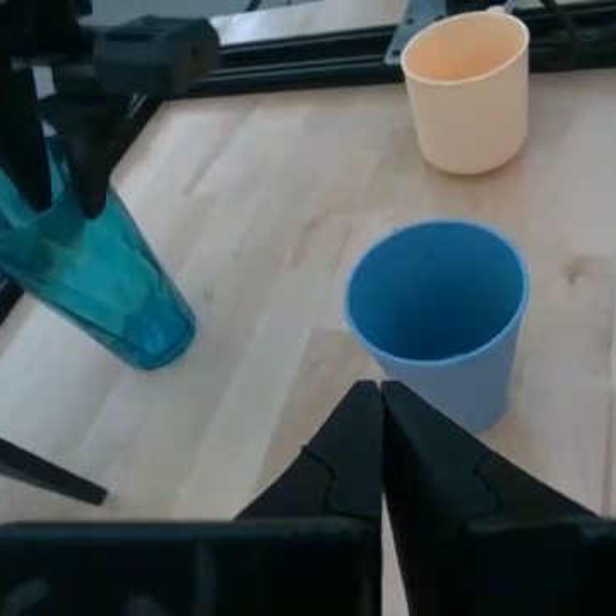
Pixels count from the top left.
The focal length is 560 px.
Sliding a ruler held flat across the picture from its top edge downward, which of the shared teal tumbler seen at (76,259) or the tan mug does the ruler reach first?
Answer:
the tan mug
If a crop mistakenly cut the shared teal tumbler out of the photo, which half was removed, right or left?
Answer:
left
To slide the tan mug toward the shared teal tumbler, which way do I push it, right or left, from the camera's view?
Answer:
left
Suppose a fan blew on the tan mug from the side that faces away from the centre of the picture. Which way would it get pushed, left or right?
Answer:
left
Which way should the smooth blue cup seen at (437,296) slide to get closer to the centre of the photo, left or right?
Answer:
left
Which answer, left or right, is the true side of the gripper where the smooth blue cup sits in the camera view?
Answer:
right
